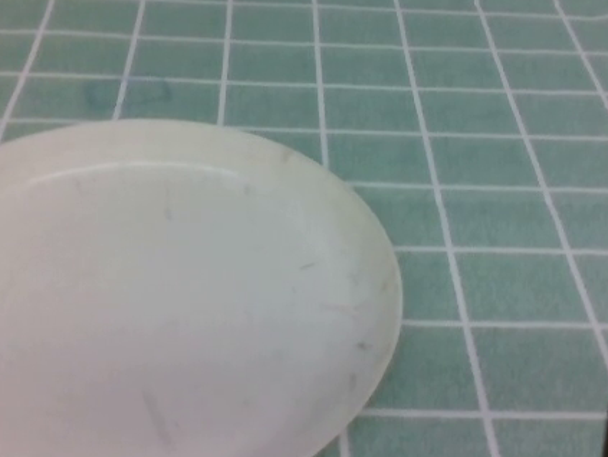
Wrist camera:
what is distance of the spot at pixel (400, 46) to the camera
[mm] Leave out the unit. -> 460
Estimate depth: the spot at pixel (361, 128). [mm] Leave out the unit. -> 406
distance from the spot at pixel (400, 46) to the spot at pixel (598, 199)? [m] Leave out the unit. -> 0.139
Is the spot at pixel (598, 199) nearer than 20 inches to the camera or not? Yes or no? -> Yes
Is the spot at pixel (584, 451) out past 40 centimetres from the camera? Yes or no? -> No
